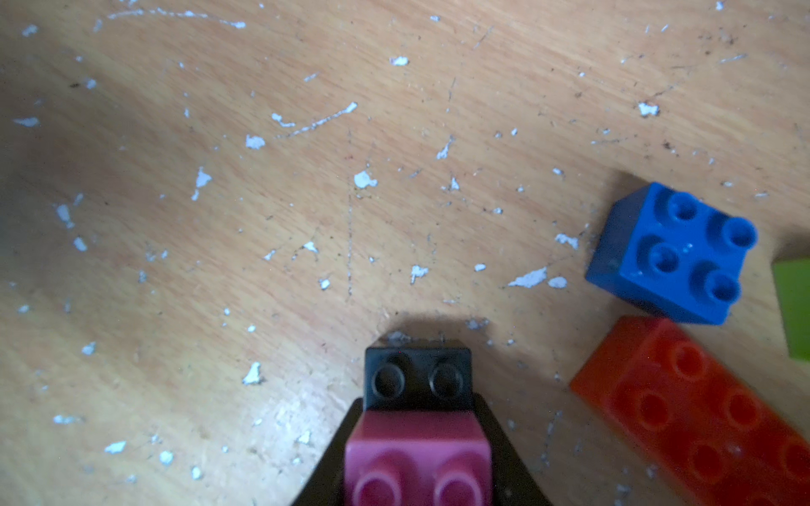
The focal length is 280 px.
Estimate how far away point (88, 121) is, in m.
0.123
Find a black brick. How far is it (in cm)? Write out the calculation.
Location: (418, 379)
Edge pixels: (364, 377), (472, 377)
Span in pixels = 472 - 364 = 108 px
True span ~ 3.1 cm
Distance from the camera = focal length * true span / span in pixels = 280 * 3.1 / 108 = 8.0 cm
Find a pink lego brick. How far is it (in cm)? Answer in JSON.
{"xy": [416, 459], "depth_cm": 6.3}
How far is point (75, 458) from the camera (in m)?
0.101
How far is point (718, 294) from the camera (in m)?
0.082
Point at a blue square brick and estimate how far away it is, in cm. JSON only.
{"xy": [674, 254], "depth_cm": 8.2}
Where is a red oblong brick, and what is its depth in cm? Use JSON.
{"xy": [701, 421], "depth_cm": 7.7}
